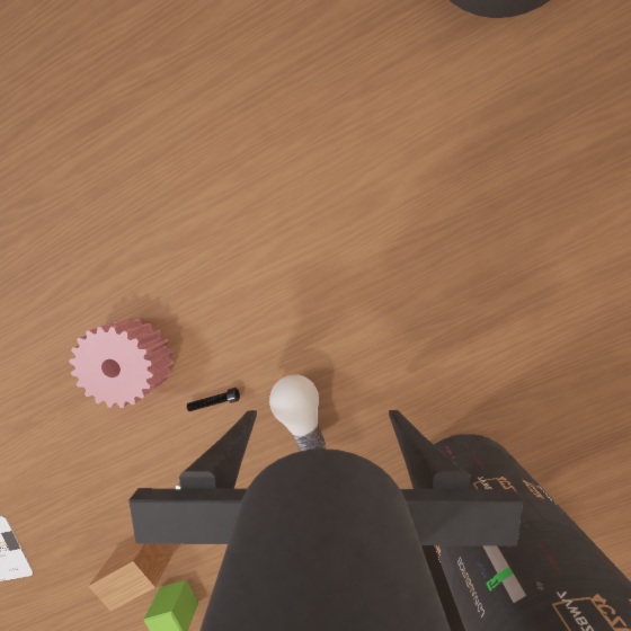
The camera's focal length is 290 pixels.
Say how far the tool tip is from the gear located at column 133, row 357.
~11.2 centimetres
Robot, how far are your fingertips from the block located at column 130, row 572?
~17.5 centimetres
I'm aiming for the block located at column 171, row 609: left or right from here?
Left
